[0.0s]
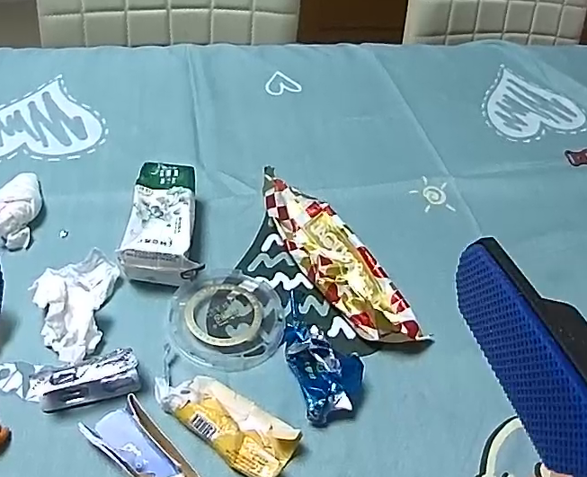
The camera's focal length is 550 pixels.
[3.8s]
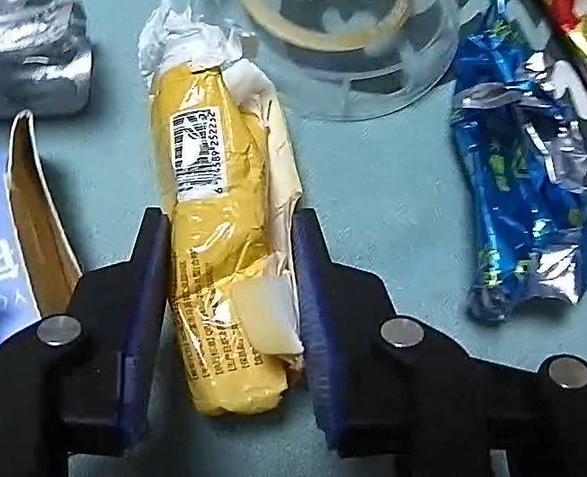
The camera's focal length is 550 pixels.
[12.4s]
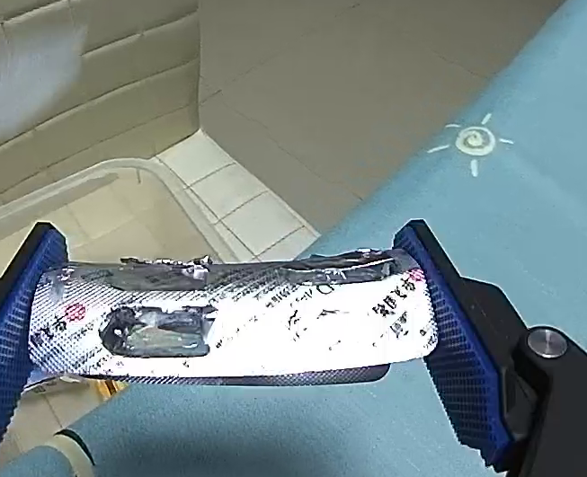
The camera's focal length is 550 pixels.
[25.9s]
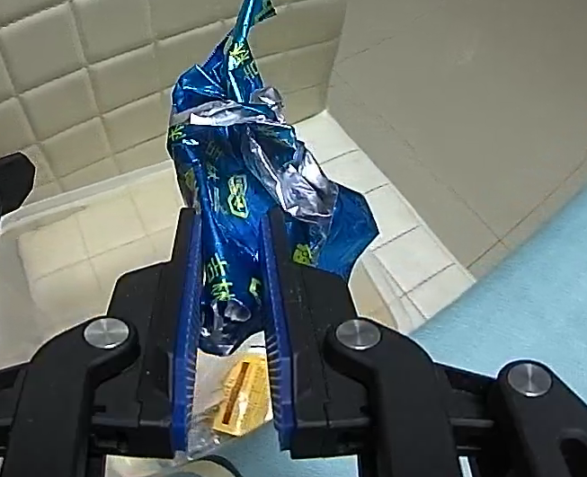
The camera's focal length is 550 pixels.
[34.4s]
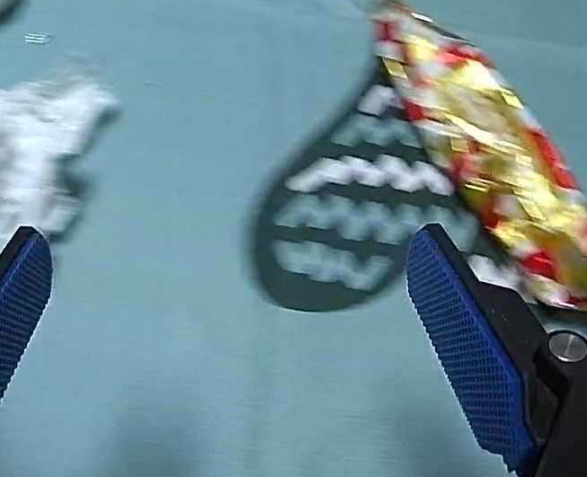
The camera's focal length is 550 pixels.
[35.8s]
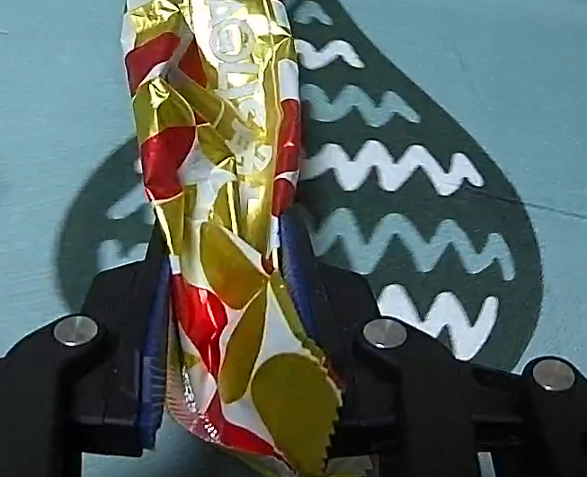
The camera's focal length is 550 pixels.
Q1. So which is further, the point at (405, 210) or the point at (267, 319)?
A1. point at (405, 210)

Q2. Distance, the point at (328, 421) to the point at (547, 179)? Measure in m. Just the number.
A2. 0.145

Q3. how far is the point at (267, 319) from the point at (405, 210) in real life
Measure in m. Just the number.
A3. 0.099

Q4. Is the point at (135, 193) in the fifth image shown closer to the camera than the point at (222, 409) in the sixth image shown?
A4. nope

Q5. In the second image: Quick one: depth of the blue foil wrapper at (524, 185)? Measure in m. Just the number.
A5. 0.132

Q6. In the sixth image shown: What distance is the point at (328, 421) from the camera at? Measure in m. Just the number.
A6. 0.073

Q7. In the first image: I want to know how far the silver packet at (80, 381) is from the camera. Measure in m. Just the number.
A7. 0.335

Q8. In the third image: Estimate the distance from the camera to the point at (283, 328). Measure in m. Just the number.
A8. 0.098

